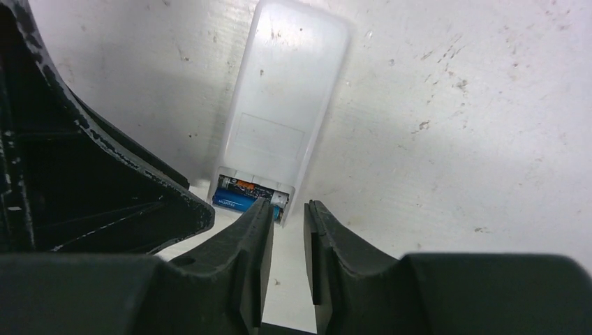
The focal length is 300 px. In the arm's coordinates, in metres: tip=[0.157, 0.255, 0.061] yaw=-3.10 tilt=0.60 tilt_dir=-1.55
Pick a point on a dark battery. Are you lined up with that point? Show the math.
Dark battery: pixel (243, 188)
Going straight down, the gripper lands at: (287, 180)
Offset right in the picture ≈ -0.027 m
Offset up in the picture ≈ -0.006 m
Picture right, in the arm's axes = (cos(yaw), sin(yaw)) = (cos(-3.10), sin(-3.10)) = (-0.999, -0.042)
Picture up, in the arm's axes = (-sin(yaw), cos(yaw)) = (0.042, -0.999)
Move = offset right × picture right + offset up × picture up = -0.027 × (-0.999, -0.042) + (-0.006) × (0.042, -0.999) = (0.027, 0.007) m
Target = tip + move = (0.157, 0.255) + (0.027, 0.007) = (0.184, 0.262) m
Distance to move = √(0.027² + 0.007²) = 0.028 m
Lined up (within 0.02 m)? 0.028 ≥ 0.02, so no
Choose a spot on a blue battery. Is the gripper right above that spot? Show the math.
Blue battery: pixel (227, 199)
Going straight down, the gripper lands at: (287, 180)
Offset right in the picture ≈ -0.038 m
Offset up in the picture ≈ -0.012 m
Picture right, in the arm's axes = (cos(yaw), sin(yaw)) = (cos(-3.10), sin(-3.10)) = (-0.999, -0.042)
Picture up, in the arm's axes = (-sin(yaw), cos(yaw)) = (0.042, -0.999)
Move = offset right × picture right + offset up × picture up = -0.038 × (-0.999, -0.042) + (-0.012) × (0.042, -0.999) = (0.037, 0.014) m
Target = tip + move = (0.157, 0.255) + (0.037, 0.014) = (0.194, 0.269) m
Distance to move = √(0.037² + 0.014²) = 0.040 m
Lined up (within 0.02 m)? 0.040 ≥ 0.02, so no
